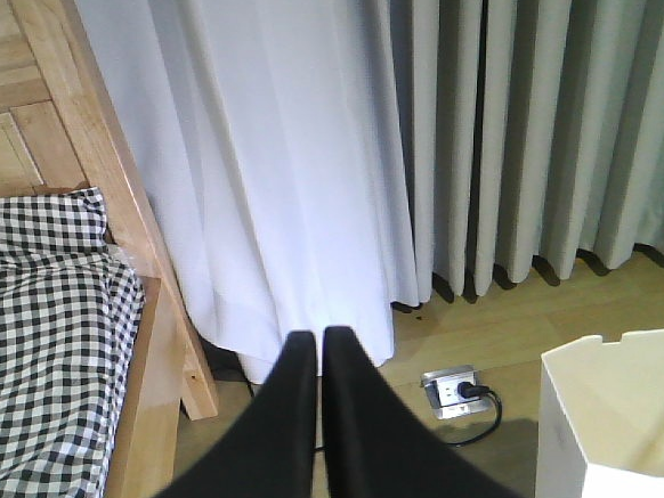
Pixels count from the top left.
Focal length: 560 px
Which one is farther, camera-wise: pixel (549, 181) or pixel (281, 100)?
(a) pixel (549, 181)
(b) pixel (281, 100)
a
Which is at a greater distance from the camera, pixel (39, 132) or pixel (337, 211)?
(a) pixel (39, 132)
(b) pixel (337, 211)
b
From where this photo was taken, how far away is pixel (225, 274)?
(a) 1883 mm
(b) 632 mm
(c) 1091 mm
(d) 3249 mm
c
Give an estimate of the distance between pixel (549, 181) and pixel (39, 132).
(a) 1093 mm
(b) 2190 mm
a
